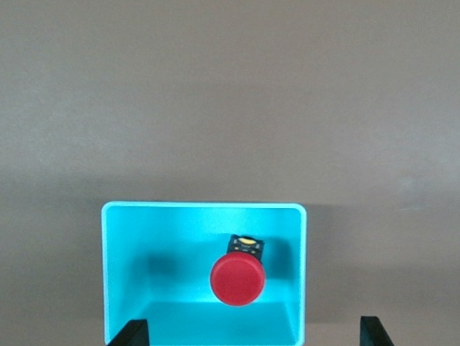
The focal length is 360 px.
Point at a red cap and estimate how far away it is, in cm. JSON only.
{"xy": [236, 278], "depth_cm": 24.3}
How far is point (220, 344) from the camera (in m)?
0.262
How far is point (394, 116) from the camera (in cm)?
31.8
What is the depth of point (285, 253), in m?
0.323
